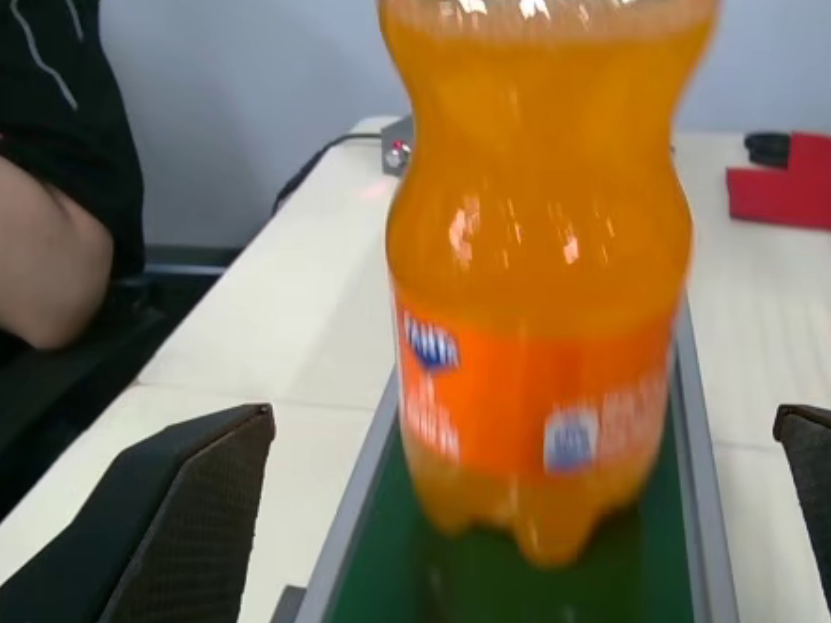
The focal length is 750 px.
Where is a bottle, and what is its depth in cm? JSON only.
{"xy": [551, 277], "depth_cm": 14.2}
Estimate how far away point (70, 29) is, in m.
0.549
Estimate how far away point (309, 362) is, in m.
0.375
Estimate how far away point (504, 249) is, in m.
0.143
